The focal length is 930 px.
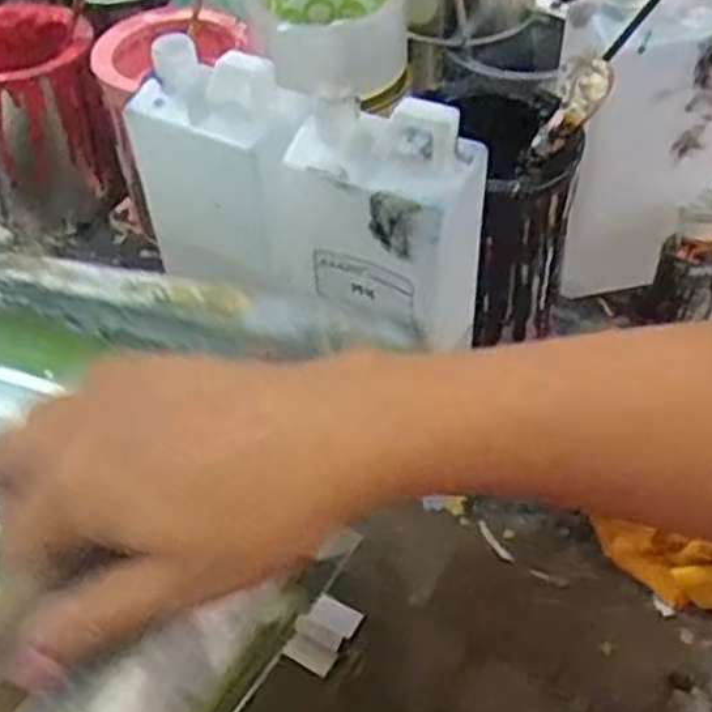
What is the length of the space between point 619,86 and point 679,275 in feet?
0.425

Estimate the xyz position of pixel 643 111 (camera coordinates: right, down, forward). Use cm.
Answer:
(16.7, -14.2, 54.1)

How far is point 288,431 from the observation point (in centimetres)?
28.7

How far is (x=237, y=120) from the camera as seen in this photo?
484 mm

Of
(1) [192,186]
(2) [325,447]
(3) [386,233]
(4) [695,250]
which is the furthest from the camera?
(4) [695,250]

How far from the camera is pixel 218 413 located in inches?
11.71

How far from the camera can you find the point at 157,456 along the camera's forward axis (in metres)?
0.291

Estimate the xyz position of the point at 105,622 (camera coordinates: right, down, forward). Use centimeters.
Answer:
(-8.1, 8.6, 29.9)

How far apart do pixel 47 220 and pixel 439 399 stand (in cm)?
51.8

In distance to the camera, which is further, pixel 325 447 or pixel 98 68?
pixel 98 68

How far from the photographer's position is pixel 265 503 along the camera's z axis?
0.943 ft

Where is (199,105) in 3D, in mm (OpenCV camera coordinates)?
(-84, -135, 493)

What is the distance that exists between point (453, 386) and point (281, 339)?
0.168 meters

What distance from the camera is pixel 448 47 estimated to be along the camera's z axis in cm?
60.4

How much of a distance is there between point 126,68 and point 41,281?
165 mm

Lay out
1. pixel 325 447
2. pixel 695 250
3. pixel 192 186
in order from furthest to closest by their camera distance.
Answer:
1. pixel 695 250
2. pixel 192 186
3. pixel 325 447

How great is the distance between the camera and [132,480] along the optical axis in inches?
11.28

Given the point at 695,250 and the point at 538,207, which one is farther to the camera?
the point at 695,250

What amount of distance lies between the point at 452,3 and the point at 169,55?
19.2 centimetres

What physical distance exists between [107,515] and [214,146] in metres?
0.260

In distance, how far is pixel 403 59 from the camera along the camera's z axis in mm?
593

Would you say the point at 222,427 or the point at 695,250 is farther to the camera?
the point at 695,250

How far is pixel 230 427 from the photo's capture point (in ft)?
0.958
